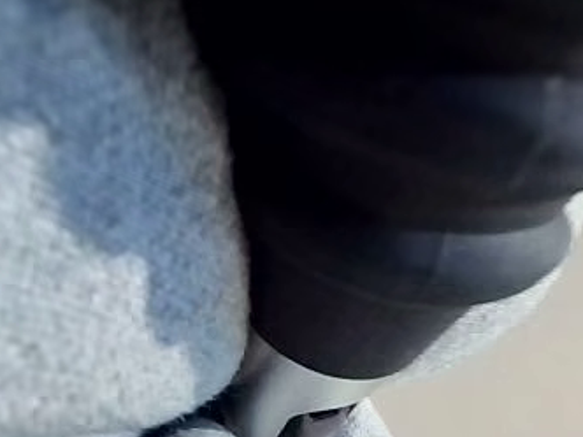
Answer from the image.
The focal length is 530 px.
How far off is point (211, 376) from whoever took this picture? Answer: approximately 7.0 centimetres
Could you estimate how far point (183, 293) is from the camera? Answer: approximately 6.6 centimetres
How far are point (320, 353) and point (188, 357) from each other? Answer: approximately 1.9 centimetres
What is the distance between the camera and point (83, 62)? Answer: approximately 5.6 centimetres
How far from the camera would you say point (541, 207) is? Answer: approximately 7.2 centimetres
